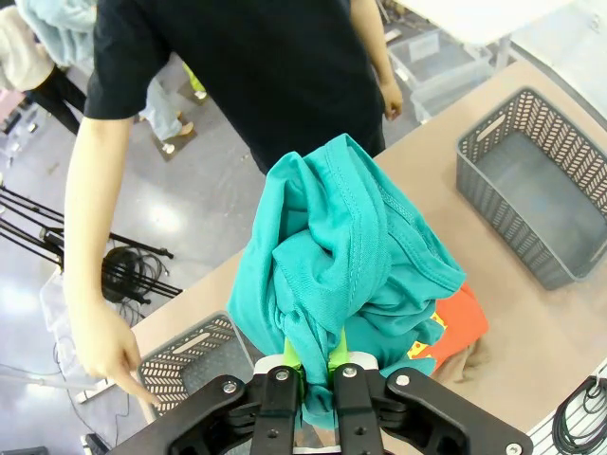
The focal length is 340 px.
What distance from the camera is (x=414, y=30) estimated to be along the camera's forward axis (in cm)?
187.1

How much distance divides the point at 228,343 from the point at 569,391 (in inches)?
24.96

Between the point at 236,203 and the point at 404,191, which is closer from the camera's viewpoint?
the point at 404,191

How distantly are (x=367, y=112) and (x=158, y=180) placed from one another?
5.804 ft

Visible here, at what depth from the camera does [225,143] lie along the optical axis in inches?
78.71

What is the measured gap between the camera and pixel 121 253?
195.7 centimetres

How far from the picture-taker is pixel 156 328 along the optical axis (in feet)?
2.27

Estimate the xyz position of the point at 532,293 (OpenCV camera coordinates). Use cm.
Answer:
(39.3, 11.2, 49.0)

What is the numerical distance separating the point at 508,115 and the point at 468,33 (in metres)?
0.36

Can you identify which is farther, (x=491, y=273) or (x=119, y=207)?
(x=119, y=207)

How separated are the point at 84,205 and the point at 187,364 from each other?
397 millimetres

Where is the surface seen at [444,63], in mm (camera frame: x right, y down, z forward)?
(808, -935, 1691)

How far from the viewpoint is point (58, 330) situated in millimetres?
1778

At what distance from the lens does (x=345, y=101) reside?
0.60 metres

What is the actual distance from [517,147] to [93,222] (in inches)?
28.84

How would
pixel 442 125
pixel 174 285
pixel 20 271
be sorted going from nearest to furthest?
pixel 442 125
pixel 174 285
pixel 20 271

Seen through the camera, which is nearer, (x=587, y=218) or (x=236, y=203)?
(x=587, y=218)

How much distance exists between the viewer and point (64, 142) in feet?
9.08

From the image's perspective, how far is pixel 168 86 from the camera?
2.44 meters

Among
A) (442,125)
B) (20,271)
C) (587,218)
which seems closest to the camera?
(587,218)

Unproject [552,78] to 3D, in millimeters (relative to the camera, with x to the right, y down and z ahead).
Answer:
(1395, -833, 1425)

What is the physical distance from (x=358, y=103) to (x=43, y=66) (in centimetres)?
239.4

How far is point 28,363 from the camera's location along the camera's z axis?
196.2cm
